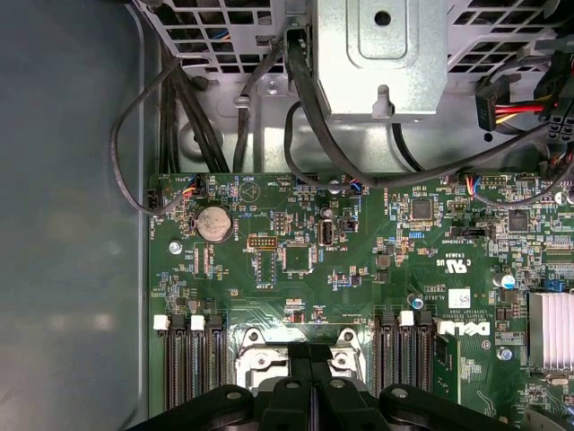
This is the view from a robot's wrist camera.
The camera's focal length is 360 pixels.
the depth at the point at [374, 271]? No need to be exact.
Depth: 0.21 m.

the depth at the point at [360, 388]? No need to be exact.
Depth: 0.12 m.

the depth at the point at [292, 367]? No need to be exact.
Depth: 0.13 m.

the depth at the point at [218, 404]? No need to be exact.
Depth: 0.10 m.

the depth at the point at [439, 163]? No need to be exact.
Depth: 0.23 m.

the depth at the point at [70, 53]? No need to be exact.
Depth: 0.14 m.

